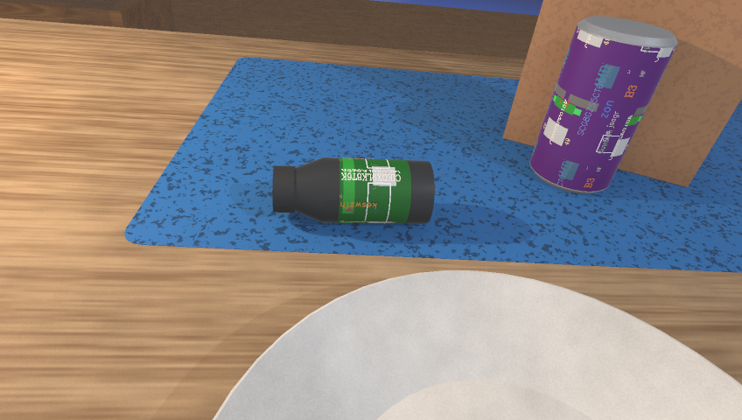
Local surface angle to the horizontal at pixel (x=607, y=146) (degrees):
90°
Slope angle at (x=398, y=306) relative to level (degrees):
33°
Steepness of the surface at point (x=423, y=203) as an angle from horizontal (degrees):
76°
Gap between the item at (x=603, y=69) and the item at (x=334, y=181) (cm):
12 cm
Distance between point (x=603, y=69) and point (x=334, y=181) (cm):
20 cm
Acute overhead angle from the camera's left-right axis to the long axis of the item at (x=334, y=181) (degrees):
6°
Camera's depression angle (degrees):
36°
